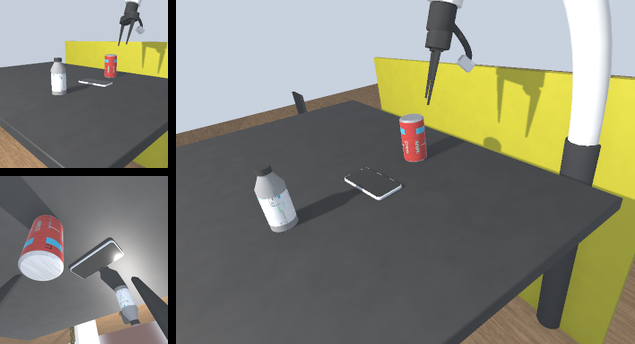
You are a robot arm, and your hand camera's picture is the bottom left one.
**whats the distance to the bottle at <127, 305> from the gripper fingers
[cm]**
37.8

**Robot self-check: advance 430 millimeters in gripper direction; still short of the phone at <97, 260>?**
no

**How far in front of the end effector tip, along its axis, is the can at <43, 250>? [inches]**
2.1

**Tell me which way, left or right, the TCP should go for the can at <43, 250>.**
left

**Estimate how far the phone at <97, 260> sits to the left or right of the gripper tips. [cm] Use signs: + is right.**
5.8

